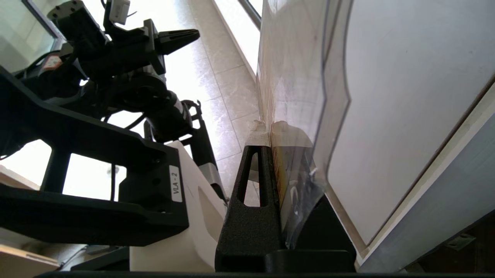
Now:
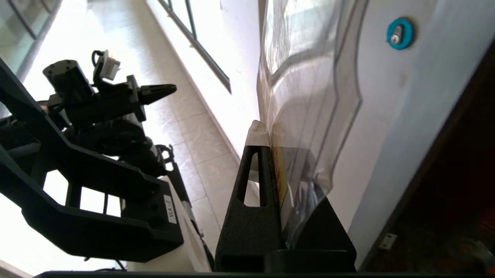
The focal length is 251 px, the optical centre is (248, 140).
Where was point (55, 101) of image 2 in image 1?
[67, 50]
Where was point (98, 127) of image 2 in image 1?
[115, 81]
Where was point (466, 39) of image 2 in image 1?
out of view
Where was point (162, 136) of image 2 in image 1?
[199, 90]
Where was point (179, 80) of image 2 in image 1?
[216, 30]
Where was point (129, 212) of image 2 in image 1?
[129, 185]
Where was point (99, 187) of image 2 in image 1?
[92, 153]
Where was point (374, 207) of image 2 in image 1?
[456, 202]
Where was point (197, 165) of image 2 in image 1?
[233, 120]
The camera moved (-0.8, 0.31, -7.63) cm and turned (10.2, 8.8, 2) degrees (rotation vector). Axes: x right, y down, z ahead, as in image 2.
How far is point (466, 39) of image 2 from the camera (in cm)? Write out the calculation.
In image 1: out of view, so can't triangulate
Depth by eye: about 14.6 cm
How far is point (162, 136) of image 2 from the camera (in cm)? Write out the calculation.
In image 1: (199, 90)
Lens distortion: small
With the camera's turn undone = (199, 90) rotated by (-10.2, -8.8, -2) degrees = (158, 137)
Parallax in x = 158 - 162 = -4 px, too small to triangulate
Depth by eye: about 209.9 cm
